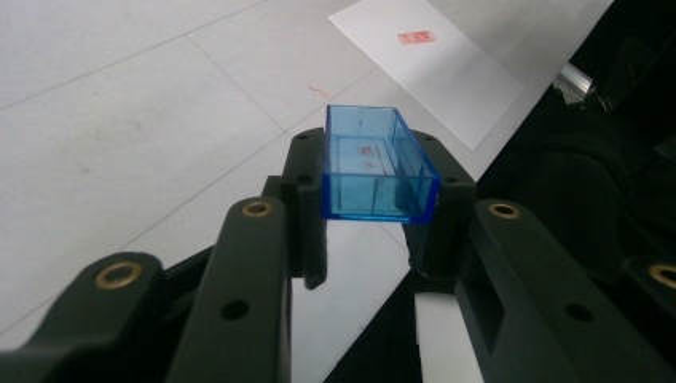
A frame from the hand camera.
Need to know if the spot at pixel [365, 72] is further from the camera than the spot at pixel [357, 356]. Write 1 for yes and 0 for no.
1
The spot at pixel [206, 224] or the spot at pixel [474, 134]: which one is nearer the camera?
spot at pixel [206, 224]
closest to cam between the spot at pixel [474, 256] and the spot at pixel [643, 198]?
spot at pixel [474, 256]
